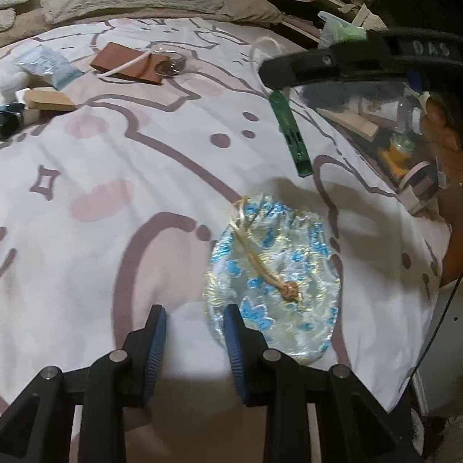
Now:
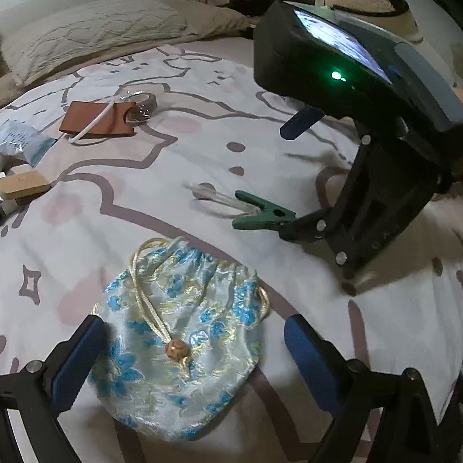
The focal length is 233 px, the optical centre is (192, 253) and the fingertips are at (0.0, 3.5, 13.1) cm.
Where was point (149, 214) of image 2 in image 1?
[170, 146]
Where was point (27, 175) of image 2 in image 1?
[54, 94]
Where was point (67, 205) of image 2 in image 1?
[92, 124]
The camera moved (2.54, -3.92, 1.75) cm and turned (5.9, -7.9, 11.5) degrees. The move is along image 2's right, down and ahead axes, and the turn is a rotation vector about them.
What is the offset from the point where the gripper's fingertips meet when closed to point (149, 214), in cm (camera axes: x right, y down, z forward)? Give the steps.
Same point in image 1: (170, 146)
Lens distortion: too large to triangulate
Estimated depth ≈ 17.9 cm
Right of the camera = (x - centre x) * depth / focal length = (149 - 192) * 17.9 / 233 = -3.3 cm
Down from the camera = (y - centre y) * depth / focal length = (214 - 253) * 17.9 / 233 = -3.0 cm
From the fingertips = (right, down, depth) - fingertips = (-3.3, -3.0, 17.9) - (0.0, 3.5, 13.1) = (-3.3, -6.5, 4.8) cm
Would the fingertips close on that exact spot? no
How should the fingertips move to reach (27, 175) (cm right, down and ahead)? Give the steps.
Same point in image 1: (54, 94)
Lens distortion: too large to triangulate
Estimated depth ≈ 19.7 cm
Right of the camera ≈ -18.0 cm
Down from the camera ≈ -8.5 cm
From the fingertips = (right, down, depth) - fingertips = (-18.0, -8.5, 19.7) - (0.0, 3.5, 13.1) = (-18.0, -12.0, 6.6) cm
Would the fingertips close on that exact spot? no
